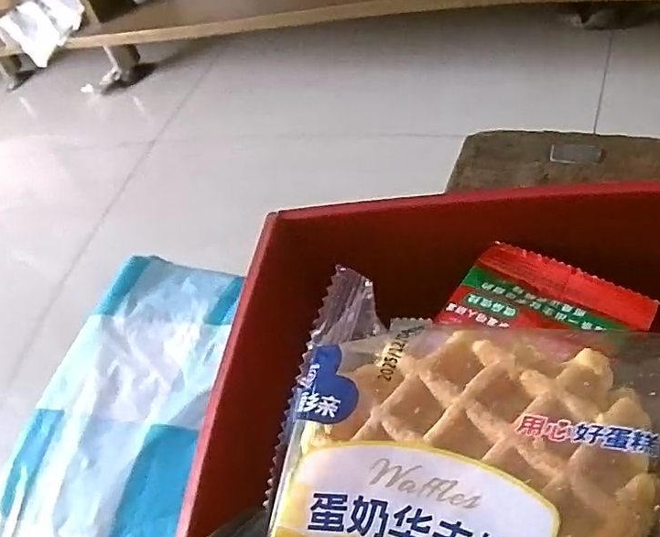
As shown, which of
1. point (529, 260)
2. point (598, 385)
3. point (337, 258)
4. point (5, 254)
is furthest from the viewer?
point (5, 254)

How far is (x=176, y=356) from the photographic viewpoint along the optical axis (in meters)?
0.304

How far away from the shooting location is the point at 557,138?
13.80 inches

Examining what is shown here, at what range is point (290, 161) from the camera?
2.647 feet

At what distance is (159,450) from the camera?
0.270 metres

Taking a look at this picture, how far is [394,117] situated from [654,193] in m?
0.614

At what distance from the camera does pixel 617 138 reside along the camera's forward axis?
338 mm

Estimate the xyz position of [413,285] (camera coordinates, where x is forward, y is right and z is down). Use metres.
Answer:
(0.245, 0.030, 0.006)

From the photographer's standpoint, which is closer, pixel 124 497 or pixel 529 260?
pixel 529 260

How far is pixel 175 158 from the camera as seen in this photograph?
0.900 meters

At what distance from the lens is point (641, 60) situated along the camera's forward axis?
2.410 ft

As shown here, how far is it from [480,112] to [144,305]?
53.0cm

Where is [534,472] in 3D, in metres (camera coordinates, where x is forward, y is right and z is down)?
(0.121, 0.038, 0.038)

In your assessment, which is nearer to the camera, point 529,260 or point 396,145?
point 529,260

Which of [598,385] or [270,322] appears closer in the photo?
[598,385]

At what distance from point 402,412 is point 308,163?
0.678 meters

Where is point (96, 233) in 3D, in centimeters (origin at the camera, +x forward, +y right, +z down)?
(86.3, -30.7, -5.2)

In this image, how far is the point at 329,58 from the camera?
0.925 metres

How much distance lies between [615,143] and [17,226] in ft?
2.880

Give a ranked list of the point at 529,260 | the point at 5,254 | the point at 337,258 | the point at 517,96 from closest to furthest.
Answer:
the point at 529,260
the point at 337,258
the point at 517,96
the point at 5,254

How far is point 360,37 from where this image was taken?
0.937 metres

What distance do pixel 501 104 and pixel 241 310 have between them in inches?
24.39
